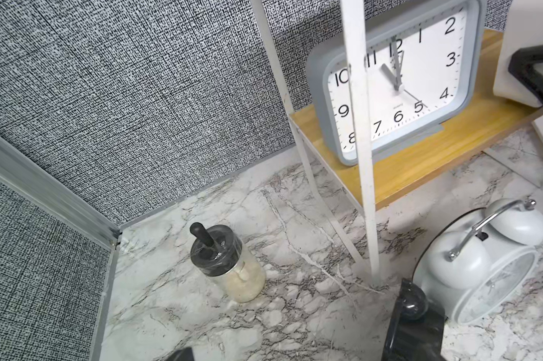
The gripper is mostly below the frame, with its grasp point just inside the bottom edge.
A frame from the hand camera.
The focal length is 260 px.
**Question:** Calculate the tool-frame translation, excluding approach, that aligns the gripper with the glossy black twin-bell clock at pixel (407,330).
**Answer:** Shift 8.9cm right and 8.9cm down.

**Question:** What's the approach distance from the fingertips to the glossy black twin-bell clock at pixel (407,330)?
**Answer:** 8.8cm forward.

